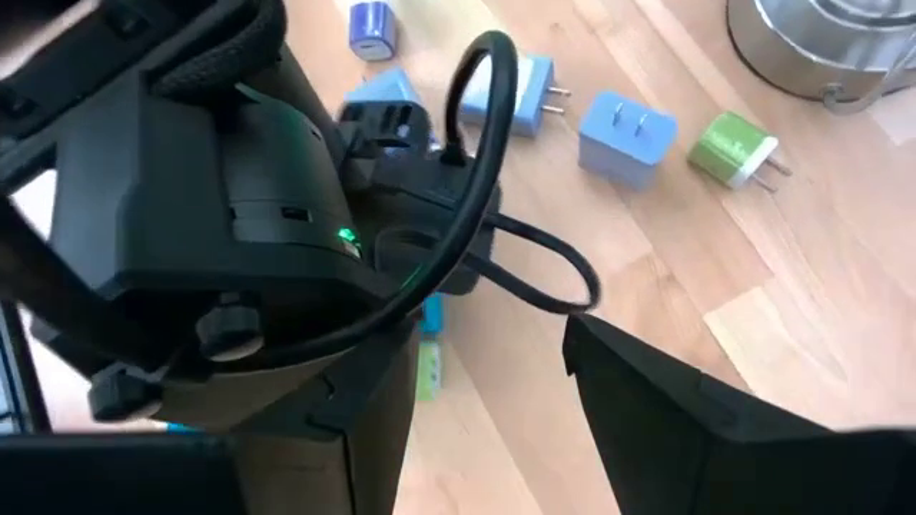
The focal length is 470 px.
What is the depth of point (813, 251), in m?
0.263
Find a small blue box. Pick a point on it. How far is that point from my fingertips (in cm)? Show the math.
Where the fingertips would meet: pixel (500, 334), depth ≈ 10.9 cm
Small blue box: pixel (627, 135), depth ≈ 24.7 cm
Ahead = object depth - fingertip depth = 24.7 - 10.9 = 13.8 cm
Right of the fingertips ≈ 8.1 cm
Down from the fingertips ≈ -8.3 cm
Total distance = √(ahead² + right² + down²) = √(13.8² + 8.1² + (-8.3)²) = 18.0 cm
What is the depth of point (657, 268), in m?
0.283
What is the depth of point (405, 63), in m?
0.349
